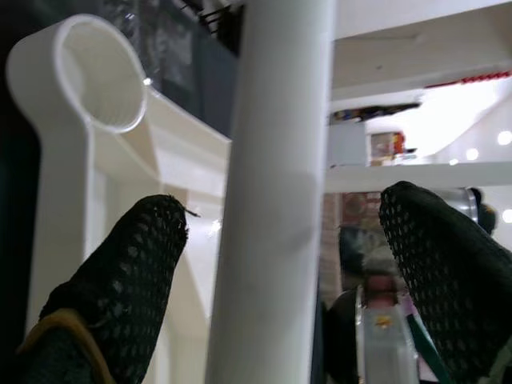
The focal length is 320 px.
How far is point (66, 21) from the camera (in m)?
0.154
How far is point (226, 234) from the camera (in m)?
0.085
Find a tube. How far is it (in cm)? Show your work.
Location: (276, 201)
Edges: (226, 188), (323, 196)
Size in the image = sqrt((323 - 226)**2 + (196 - 188)**2) = 97 px
Real size ~ 2.6 cm
Depth = focal length * real size / size in the image = 320 * 2.6 / 97 = 8.6 cm
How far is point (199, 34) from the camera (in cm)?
35.1
